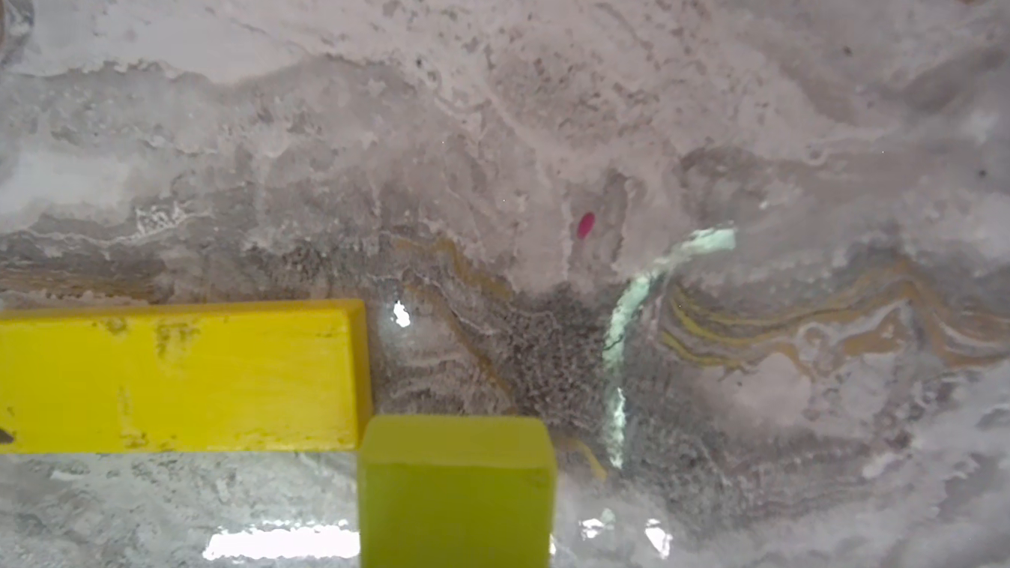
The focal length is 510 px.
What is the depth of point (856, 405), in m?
0.112
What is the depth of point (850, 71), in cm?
10.0
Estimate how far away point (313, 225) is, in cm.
11.3
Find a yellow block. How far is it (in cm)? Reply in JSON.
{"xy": [224, 376], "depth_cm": 10.6}
